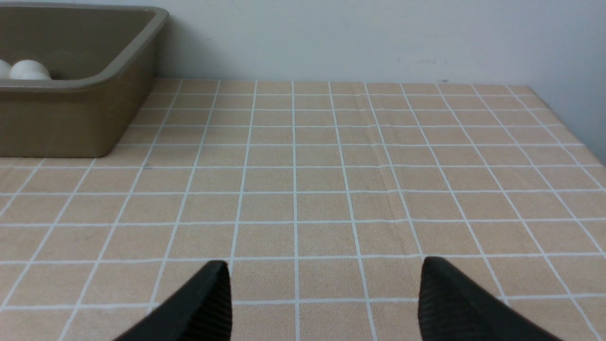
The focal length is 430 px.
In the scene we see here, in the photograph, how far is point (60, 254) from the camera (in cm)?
31.9

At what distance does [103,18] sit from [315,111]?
10.88 inches

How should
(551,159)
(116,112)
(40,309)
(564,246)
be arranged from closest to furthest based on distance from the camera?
(40,309) < (564,246) < (116,112) < (551,159)

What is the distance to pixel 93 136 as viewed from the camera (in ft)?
1.296

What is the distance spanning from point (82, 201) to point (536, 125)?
0.485 meters

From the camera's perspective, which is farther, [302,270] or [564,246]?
[564,246]

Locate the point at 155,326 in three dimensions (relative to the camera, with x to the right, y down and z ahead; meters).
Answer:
(-0.030, 0.028, 0.082)

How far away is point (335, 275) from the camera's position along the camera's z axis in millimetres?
313

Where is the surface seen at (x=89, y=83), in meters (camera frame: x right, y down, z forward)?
(-0.179, -0.077, 0.347)

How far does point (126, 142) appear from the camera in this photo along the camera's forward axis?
1.457 feet

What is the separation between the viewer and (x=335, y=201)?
0.380m

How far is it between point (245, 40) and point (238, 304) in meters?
0.374

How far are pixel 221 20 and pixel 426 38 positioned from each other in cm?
26.2

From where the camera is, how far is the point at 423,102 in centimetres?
54.5

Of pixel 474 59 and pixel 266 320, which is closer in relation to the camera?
pixel 266 320

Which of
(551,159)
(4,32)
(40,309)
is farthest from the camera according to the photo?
(4,32)

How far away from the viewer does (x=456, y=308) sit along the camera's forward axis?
0.308 feet

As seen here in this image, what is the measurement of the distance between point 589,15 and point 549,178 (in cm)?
26.1

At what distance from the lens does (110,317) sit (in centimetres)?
27.9

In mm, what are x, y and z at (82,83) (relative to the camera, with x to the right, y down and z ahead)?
(-185, -77, 347)

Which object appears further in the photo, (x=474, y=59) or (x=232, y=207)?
(x=474, y=59)

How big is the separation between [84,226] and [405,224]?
0.260m

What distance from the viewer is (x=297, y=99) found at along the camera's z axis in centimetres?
54.0
